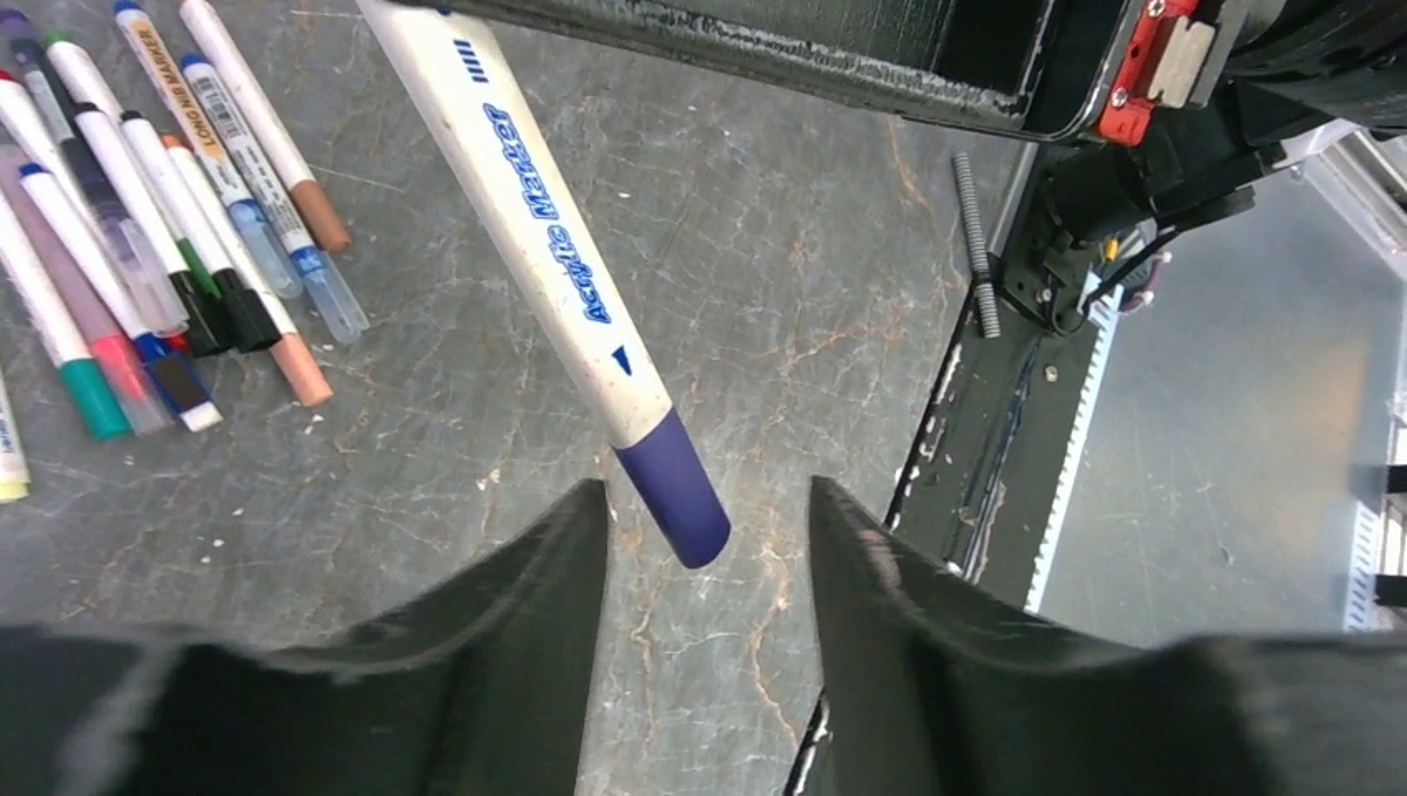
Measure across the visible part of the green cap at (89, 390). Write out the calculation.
Actual size ≈ 3.1 cm
Opposite edges: (73, 361), (115, 437)
Apparent size = sqrt((115 - 73)^2 + (437 - 361)^2) = 87 px
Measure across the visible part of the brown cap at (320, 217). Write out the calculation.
Actual size ≈ 3.3 cm
Opposite edges: (302, 183), (340, 253)
Apparent size = sqrt((340 - 302)^2 + (253 - 183)^2) = 80 px
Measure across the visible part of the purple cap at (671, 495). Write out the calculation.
Actual size ≈ 1.1 cm
Opposite edges: (648, 507), (708, 477)
Apparent size = sqrt((708 - 648)^2 + (507 - 477)^2) = 67 px
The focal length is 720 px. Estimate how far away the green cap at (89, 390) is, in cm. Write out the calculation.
Distance = focal length * actual size / apparent size = 720 * 3.1 / 87 = 25.7 cm
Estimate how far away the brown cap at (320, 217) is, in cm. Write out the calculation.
Distance = focal length * actual size / apparent size = 720 * 3.3 / 80 = 29.7 cm
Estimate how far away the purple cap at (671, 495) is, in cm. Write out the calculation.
Distance = focal length * actual size / apparent size = 720 * 1.1 / 67 = 11.8 cm
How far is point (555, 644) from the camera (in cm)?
9.5
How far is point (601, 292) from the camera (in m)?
0.104
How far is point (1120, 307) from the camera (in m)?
0.546
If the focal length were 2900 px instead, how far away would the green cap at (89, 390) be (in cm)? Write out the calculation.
Distance = focal length * actual size / apparent size = 2900 * 3.1 / 87 = 103.3 cm
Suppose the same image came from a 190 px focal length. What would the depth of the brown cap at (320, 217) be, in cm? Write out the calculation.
Distance = focal length * actual size / apparent size = 190 * 3.3 / 80 = 7.8 cm
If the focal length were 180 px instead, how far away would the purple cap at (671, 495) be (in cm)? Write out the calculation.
Distance = focal length * actual size / apparent size = 180 * 1.1 / 67 = 3.0 cm
